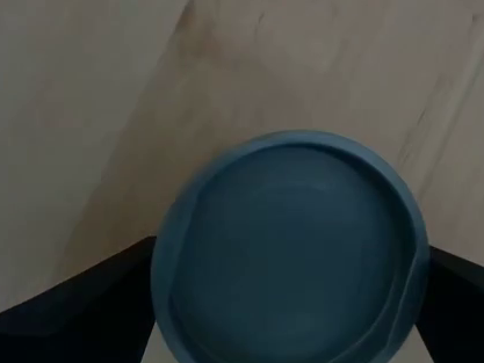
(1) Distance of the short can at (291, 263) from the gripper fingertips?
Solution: 13 millimetres
